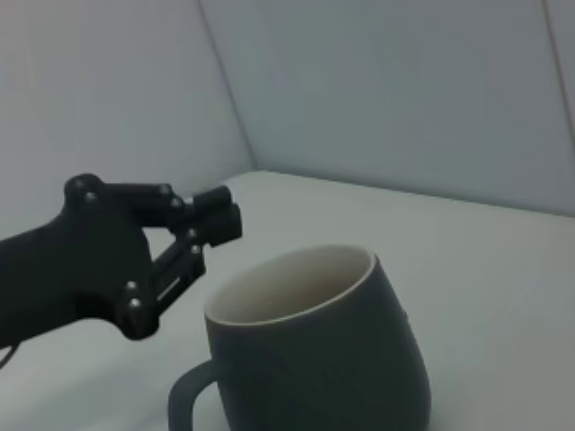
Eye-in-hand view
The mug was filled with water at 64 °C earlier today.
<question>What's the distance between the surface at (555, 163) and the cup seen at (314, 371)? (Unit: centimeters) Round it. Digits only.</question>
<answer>28</answer>
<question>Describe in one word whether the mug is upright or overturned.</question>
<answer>Upright</answer>
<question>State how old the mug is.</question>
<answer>The photo can't show how old the mug is.</answer>
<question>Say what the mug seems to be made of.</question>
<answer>It seems to be made of ceramic.</answer>
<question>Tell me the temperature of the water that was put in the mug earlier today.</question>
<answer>The water put in the mug was at 64 °C.</answer>
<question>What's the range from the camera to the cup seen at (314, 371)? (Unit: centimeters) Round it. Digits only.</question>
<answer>47</answer>
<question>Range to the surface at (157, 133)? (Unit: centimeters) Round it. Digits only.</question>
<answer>98</answer>
